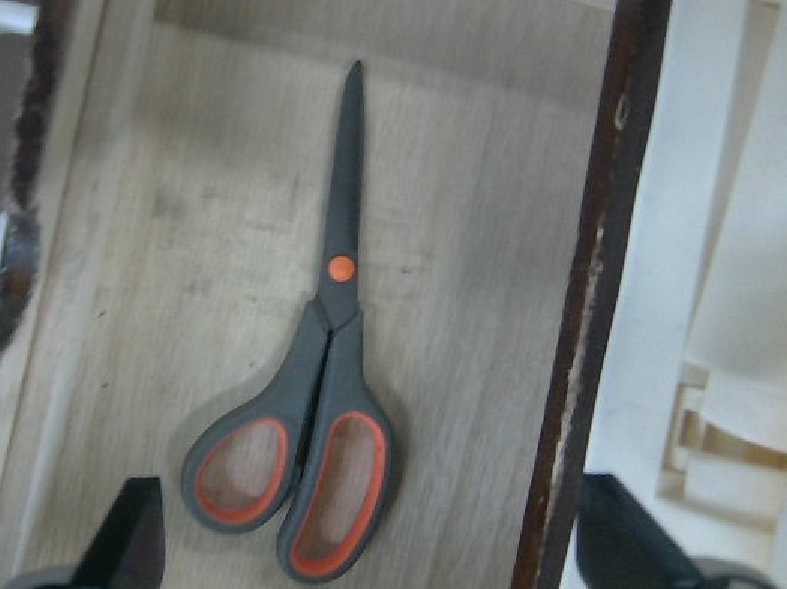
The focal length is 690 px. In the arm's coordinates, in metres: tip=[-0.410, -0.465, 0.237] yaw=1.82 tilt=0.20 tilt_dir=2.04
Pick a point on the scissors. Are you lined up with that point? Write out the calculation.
Scissors: pixel (315, 402)
Spot straight below the gripper: (290, 376)
Offset right in the picture: about 0.011 m
Offset up in the picture: about -0.011 m
Picture right, in the arm's axes = (cos(yaw), sin(yaw)) = (cos(1.82), sin(1.82)) = (-0.247, 0.969)
Picture up, in the arm's axes = (-sin(yaw), cos(yaw)) = (-0.969, -0.247)
Move = offset right * picture right + offset up * picture up = 0.011 * (-0.247, 0.969) + (-0.011) * (-0.969, -0.247) = (0.008, 0.013) m
New position = tip + move = (-0.410, -0.465) + (0.008, 0.013) = (-0.402, -0.452) m
Distance to move = sqrt(0.008^2 + 0.013^2) = 0.015 m
Lined up (within 0.02 m)? 0.015 < 0.02, so yes
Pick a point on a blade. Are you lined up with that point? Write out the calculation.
Blade: pixel (342, 233)
Spot straight below the gripper: (290, 376)
Offset right in the picture: about 0.022 m
Offset up in the picture: about 0.054 m
Picture right, in the arm's axes = (cos(yaw), sin(yaw)) = (cos(1.82), sin(1.82)) = (-0.247, 0.969)
Picture up, in the arm's axes = (-sin(yaw), cos(yaw)) = (-0.969, -0.247)
Move = offset right * picture right + offset up * picture up = 0.022 * (-0.247, 0.969) + 0.054 * (-0.969, -0.247) = (-0.058, 0.008) m
New position = tip + move = (-0.410, -0.465) + (-0.058, 0.008) = (-0.468, -0.457) m
Distance to move = sqrt((-0.058)^2 + 0.008^2) = 0.059 m
Lined up (within 0.02 m)? 0.059 >= 0.02, so no
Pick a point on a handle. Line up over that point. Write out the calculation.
Handle: pixel (348, 412)
Spot straight below the gripper: (290, 376)
Offset right in the picture: about 0.022 m
Offset up in the picture: about -0.014 m
Picture right, in the arm's axes = (cos(yaw), sin(yaw)) = (cos(1.82), sin(1.82)) = (-0.247, 0.969)
Picture up, in the arm's axes = (-sin(yaw), cos(yaw)) = (-0.969, -0.247)
Move = offset right * picture right + offset up * picture up = 0.022 * (-0.247, 0.969) + (-0.014) * (-0.969, -0.247) = (0.008, 0.025) m
New position = tip + move = (-0.410, -0.465) + (0.008, 0.025) = (-0.402, -0.440) m
Distance to move = sqrt(0.008^2 + 0.025^2) = 0.026 m
Already lined up (within 0.02 m)? 0.026 >= 0.02, so no
